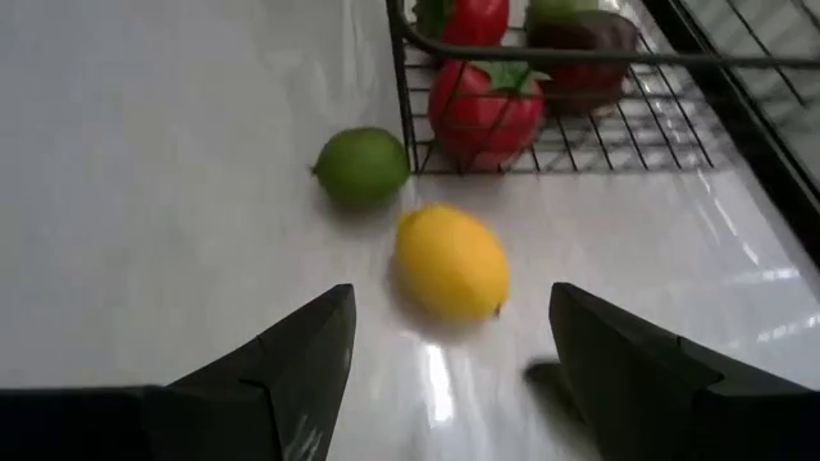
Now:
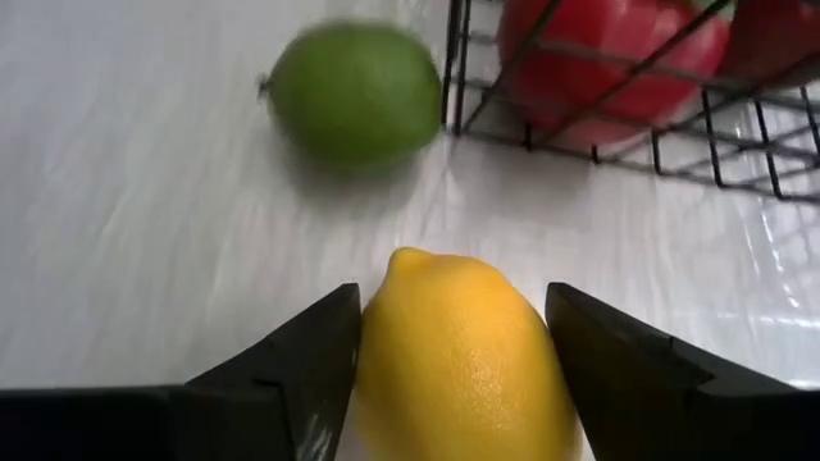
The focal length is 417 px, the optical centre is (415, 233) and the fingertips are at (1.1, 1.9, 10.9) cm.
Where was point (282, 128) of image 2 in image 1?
[326, 191]
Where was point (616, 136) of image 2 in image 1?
[506, 157]
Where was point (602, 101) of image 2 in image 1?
[486, 143]
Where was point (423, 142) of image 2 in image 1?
[402, 183]
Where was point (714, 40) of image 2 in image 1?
[532, 101]
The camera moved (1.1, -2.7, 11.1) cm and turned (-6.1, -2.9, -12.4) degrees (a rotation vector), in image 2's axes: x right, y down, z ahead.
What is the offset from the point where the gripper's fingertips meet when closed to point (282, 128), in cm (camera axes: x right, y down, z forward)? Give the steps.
In image 1: (326, 191)
Lens distortion: small
Corrected for the turn = (326, 191) rotated by (6.1, 2.9, 12.4) degrees = (362, 130)
Shift in x = 362 - 282 = 80 px
Pixels from centre = 362 - 415 = -53 px
Depth = (focal length * move right - pixels from centre * move ahead) / shift = (417 * 1.1 - (-53) * 11.1) / 80 = (458.7 - (-588.3)) / 80 = 1047 / 80 = 13.1 cm
Right of the camera = (x - centre x) * depth / focal length = (282 - 415) * 13.1 / 417 = -4.2 cm
Down from the camera = (y - centre y) * depth / focal length = (128 - 233) * 13.1 / 417 = -3.3 cm
Offset = (right, down, depth) - fingertips = (-4.2, -3.3, 13.1) - (1.1, 1.9, 10.9) = (-5.3, -5.2, 2.2) cm
Would closing now pinch that exact spot? no
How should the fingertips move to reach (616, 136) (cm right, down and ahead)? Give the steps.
In image 1: (506, 157)
Lens distortion: small
Corrected for the turn = (506, 157) rotated by (6.1, 2.9, 12.4) degrees = (550, 134)
Shift in x = 550 - 616 = -66 px
Pixels from centre = 550 - 415 = 135 px
Depth = (focal length * move right - pixels from centre * move ahead) / shift = (417 * 1.1 - 135 * 11.1) / (-66) = (458.7 - 1498.5) / (-66) = -1039.8 / (-66) = 15.8 cm
Right of the camera = (x - centre x) * depth / focal length = (616 - 415) * 15.8 / 417 = 7.6 cm
Down from the camera = (y - centre y) * depth / focal length = (136 - 233) * 15.8 / 417 = -3.7 cm
Offset = (right, down, depth) - fingertips = (7.6, -3.7, 15.8) - (1.1, 1.9, 10.9) = (6.5, -5.6, 4.9) cm
Would closing now pinch that exact spot? no
